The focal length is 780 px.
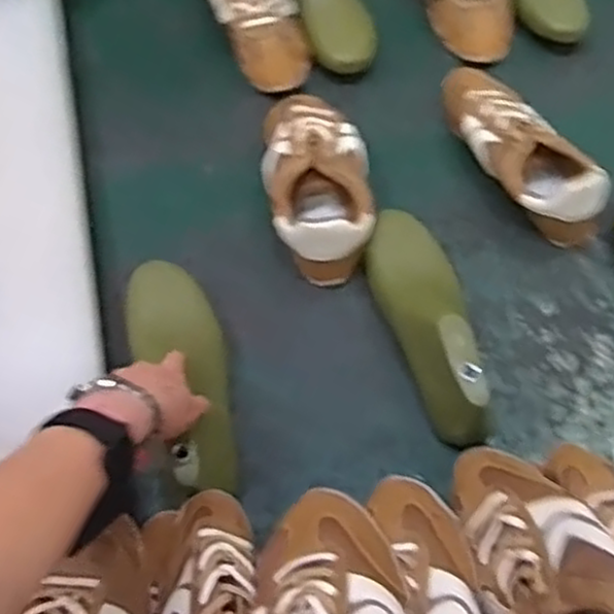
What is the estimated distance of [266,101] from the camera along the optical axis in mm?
938

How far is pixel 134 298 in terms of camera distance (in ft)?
2.523

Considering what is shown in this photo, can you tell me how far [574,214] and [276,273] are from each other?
310 millimetres

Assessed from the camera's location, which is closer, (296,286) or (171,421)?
(171,421)

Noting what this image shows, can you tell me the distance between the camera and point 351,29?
0.946m

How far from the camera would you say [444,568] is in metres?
0.518

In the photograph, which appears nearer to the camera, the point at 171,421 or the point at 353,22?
the point at 171,421

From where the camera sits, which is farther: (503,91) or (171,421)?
(503,91)

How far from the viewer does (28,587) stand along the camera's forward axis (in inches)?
15.94

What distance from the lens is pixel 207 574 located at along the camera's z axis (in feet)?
1.700

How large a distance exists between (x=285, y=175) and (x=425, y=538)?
42.3 cm

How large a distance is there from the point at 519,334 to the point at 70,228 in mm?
462

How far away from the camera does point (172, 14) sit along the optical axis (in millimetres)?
986

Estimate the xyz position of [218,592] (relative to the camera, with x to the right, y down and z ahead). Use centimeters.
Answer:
(-5.9, 19.1, 50.5)

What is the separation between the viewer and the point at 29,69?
2.986 feet

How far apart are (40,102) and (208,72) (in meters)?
0.190

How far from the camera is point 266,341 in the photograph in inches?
30.41

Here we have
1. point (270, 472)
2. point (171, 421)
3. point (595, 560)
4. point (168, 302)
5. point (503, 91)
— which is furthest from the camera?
point (503, 91)

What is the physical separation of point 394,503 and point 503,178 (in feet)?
1.348

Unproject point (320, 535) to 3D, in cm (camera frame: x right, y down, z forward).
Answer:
(0.9, 15.2, 50.3)

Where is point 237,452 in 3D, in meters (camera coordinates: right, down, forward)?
(-0.062, 0.132, 0.694)

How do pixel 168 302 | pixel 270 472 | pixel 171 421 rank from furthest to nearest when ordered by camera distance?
pixel 168 302 > pixel 270 472 > pixel 171 421

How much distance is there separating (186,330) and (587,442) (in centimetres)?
39.8
